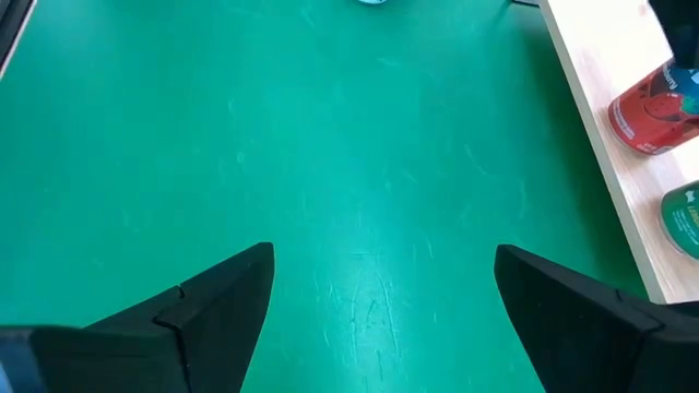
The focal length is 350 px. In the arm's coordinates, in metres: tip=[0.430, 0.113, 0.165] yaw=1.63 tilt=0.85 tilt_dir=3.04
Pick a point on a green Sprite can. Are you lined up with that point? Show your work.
Green Sprite can: at (680, 200)
Going straight down, the gripper lands at: (328, 324)
Gap right in the image ≈ 0.281 m
Gap up in the image ≈ 0.096 m
Image right, in the arm's axes = (cos(yaw), sin(yaw)) = (cos(1.63), sin(1.63)) = (-0.059, 0.998)
Image up, in the arm's axes = (-sin(yaw), cos(yaw)) = (-0.998, -0.059)
Move = gap right × image right + gap up × image up = 0.281 × (-0.059, 0.998) + 0.096 × (-0.998, -0.059) = (-0.112, 0.275) m
Target = tip + move = (0.430, 0.113) + (-0.112, 0.275) = (0.318, 0.388) m
Distance to move = √((-0.112)² + 0.275²) = 0.297 m
Lined up (within 0.02 m)? 0.297 ≥ 0.02, so no
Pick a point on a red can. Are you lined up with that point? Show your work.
Red can: at (653, 112)
Going straight down, the gripper lands at: (328, 324)
Gap right in the image ≈ 0.261 m
Gap up in the image ≈ 0.166 m
Image right, in the arm's axes = (cos(yaw), sin(yaw)) = (cos(1.63), sin(1.63)) = (-0.059, 0.998)
Image up, in the arm's axes = (-sin(yaw), cos(yaw)) = (-0.998, -0.059)
Move = gap right × image right + gap up × image up = 0.261 × (-0.059, 0.998) + 0.166 × (-0.998, -0.059) = (-0.181, 0.251) m
Target = tip + move = (0.430, 0.113) + (-0.181, 0.251) = (0.249, 0.364) m
Distance to move = √((-0.181)² + 0.251²) = 0.309 m
Lined up (within 0.02 m)? 0.309 ≥ 0.02, so no
